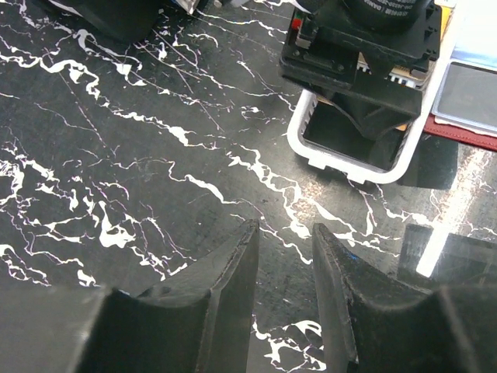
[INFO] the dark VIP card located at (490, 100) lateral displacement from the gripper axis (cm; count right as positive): 18.7
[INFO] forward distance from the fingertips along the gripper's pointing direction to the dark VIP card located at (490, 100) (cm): 17.6
